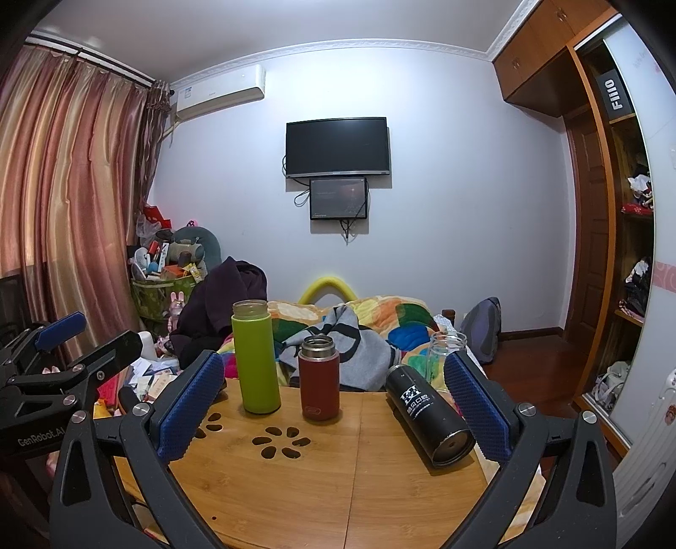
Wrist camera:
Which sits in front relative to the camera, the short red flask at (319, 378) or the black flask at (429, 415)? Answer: black flask
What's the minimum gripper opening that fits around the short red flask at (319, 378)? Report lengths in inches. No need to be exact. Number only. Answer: 2
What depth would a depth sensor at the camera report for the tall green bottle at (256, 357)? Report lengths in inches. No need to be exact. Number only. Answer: 14
